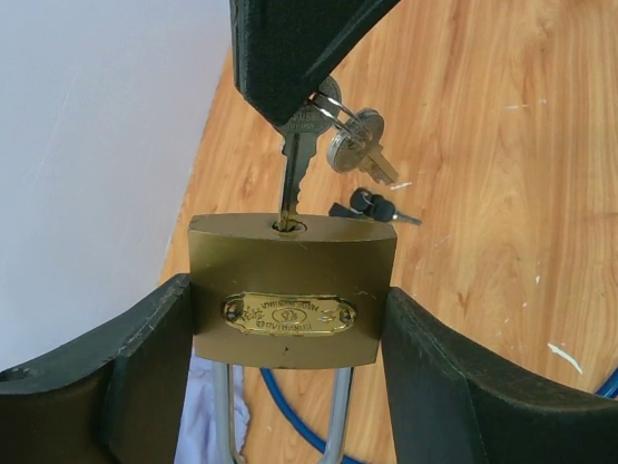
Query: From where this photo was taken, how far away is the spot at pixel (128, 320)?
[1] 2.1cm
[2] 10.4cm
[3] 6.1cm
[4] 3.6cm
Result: 2
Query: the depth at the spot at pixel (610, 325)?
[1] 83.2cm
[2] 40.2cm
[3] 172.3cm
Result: 2
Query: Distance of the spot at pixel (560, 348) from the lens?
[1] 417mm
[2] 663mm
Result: 1
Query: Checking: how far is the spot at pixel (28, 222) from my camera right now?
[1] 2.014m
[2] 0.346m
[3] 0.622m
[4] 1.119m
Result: 3
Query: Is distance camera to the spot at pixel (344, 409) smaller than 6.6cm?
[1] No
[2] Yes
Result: 1
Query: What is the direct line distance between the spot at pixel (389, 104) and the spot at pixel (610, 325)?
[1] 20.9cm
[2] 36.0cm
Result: 2
